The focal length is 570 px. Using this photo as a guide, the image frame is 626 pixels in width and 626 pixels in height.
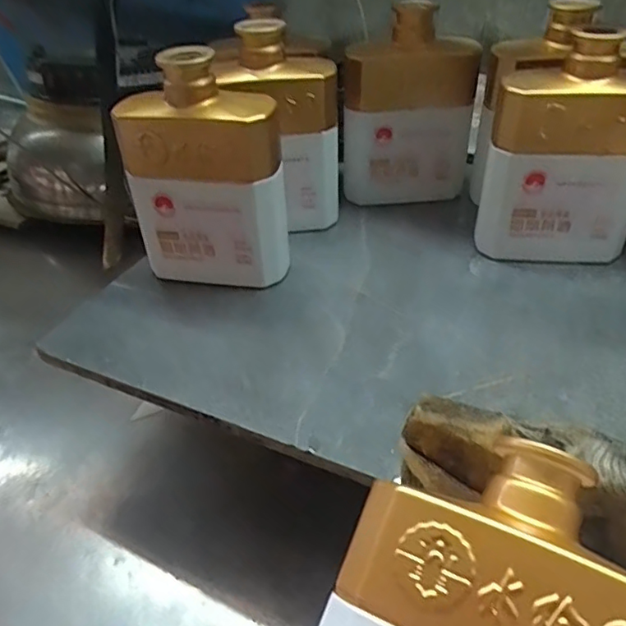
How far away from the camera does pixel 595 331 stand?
395 millimetres

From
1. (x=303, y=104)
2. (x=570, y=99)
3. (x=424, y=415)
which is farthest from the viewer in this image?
(x=303, y=104)

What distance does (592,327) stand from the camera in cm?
39.8

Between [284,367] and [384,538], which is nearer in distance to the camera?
[384,538]

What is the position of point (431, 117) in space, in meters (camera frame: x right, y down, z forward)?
(0.101, -0.167, 0.486)

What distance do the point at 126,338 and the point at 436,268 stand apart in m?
0.242

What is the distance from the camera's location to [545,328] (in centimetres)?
39.8

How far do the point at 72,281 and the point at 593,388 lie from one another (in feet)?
1.964

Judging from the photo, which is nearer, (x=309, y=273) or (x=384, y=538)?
(x=384, y=538)

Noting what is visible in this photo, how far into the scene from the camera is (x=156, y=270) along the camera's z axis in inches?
17.64

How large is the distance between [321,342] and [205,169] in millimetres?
141

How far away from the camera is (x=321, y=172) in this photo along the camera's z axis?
47.5 centimetres

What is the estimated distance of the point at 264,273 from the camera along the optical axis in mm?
435

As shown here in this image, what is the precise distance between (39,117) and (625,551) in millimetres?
686

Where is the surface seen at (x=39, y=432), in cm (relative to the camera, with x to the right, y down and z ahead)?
(-23.8, 10.4, 49.4)

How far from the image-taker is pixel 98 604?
0.387m

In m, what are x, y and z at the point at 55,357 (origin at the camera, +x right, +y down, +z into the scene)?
(-0.174, 0.030, 0.385)

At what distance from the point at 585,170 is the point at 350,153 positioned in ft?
0.643

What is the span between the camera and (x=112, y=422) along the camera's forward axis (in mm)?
500

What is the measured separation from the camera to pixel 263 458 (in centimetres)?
48.2

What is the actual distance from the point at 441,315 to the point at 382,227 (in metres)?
0.127

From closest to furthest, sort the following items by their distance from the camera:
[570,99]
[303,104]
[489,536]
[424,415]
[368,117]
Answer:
[489,536]
[424,415]
[570,99]
[303,104]
[368,117]
